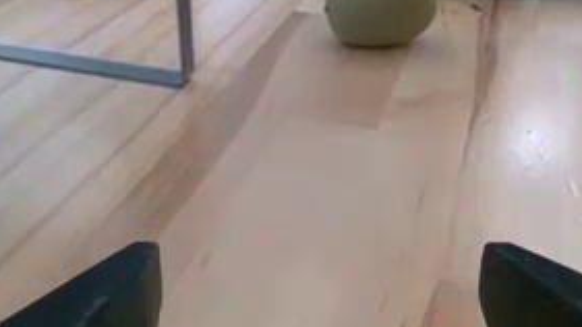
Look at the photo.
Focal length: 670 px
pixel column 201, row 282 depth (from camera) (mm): 250
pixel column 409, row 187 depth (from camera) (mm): 308
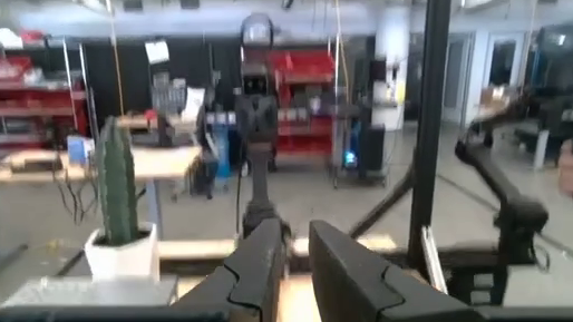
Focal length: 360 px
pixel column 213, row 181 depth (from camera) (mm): 3823
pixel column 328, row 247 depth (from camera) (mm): 85
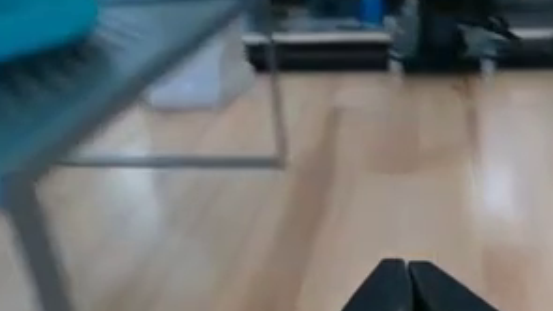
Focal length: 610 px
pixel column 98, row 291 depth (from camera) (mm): 385
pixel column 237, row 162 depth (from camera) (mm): 533
